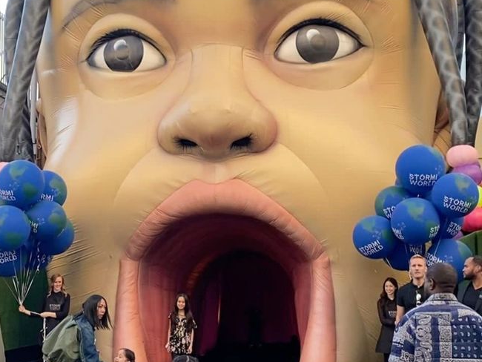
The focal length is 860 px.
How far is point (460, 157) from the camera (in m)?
9.617
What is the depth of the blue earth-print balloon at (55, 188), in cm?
959.4
